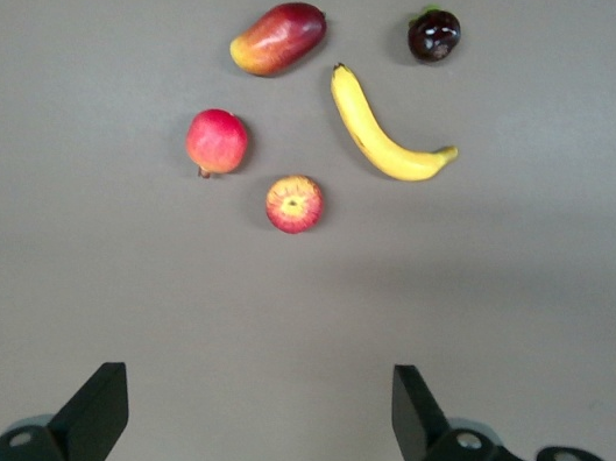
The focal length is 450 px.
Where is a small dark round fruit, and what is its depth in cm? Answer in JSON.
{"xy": [436, 29], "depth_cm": 52.5}
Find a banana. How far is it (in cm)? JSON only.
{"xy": [402, 163], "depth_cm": 56.5}
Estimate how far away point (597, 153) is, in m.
0.582
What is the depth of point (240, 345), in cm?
65.5
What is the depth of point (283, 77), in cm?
59.4
